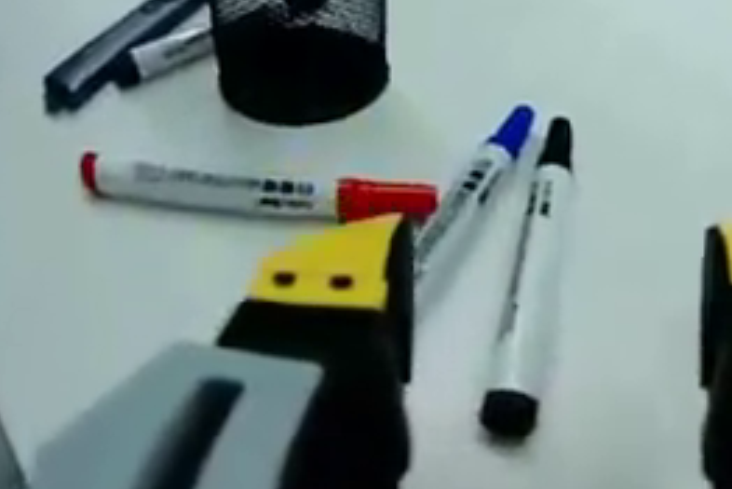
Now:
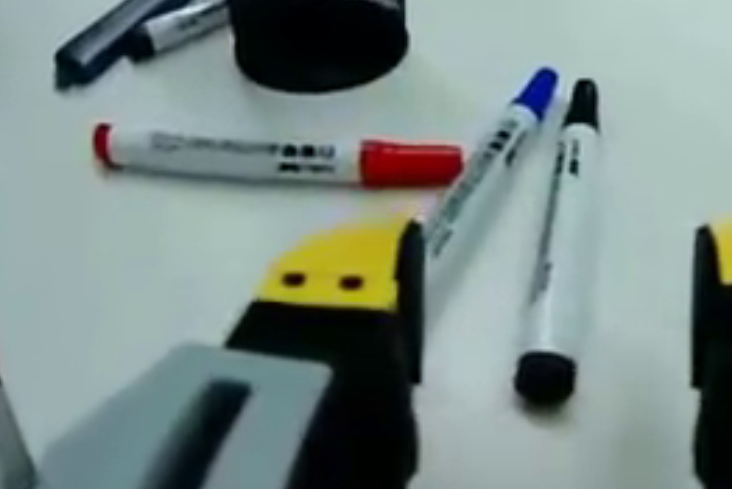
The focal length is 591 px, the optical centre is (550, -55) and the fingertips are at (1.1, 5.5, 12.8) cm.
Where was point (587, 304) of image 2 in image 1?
[552, 344]
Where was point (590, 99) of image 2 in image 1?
[565, 139]
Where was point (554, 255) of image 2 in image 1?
[522, 297]
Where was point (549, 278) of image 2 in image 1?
[515, 319]
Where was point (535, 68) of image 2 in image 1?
[512, 105]
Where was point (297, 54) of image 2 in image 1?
[280, 85]
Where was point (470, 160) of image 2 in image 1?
[444, 199]
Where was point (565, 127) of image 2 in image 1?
[539, 167]
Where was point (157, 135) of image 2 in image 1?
[142, 166]
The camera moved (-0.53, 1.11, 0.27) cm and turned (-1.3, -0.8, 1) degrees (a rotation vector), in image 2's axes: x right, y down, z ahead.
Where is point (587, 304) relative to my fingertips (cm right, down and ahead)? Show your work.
In image 1: (552, 344)
Lens distortion: too large to triangulate
Depth by eye: about 13.0 cm
Right of the camera: about 0.9 cm
Down from the camera: about 9.1 cm
Offset = (right, down, depth) - fingertips = (0.9, 9.1, 13.0) - (1.1, 5.5, 12.8) = (-0.2, 3.6, 0.2) cm
Between the fingers? no
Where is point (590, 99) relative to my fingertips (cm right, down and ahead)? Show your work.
In image 1: (565, 139)
Lens distortion: too large to triangulate
Depth by eye: about 21.5 cm
Right of the camera: about 1.5 cm
Down from the camera: about 5.8 cm
Offset = (right, down, depth) - fingertips = (1.5, 5.8, 21.5) - (1.1, 5.5, 12.8) = (0.4, 0.3, 8.7) cm
Between the fingers? no
